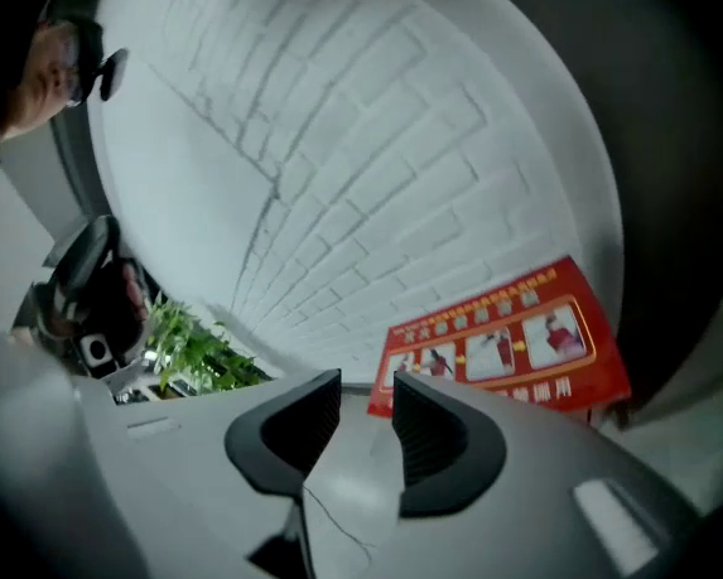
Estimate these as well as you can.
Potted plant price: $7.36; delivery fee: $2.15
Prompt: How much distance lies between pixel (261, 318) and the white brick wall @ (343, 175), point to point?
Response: 80.2 cm

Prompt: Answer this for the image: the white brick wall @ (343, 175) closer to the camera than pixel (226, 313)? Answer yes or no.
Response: yes

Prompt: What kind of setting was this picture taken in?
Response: It looks like an indoor space with a white brick-patterned wall and some green leaves nearby.

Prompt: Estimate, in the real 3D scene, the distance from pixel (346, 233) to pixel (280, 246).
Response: 19.9 cm

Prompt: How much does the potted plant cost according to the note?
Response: The potted plant costs $7.36.

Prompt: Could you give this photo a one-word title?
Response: Gripper

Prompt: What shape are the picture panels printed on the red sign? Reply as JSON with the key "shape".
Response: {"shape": "rectangular"}

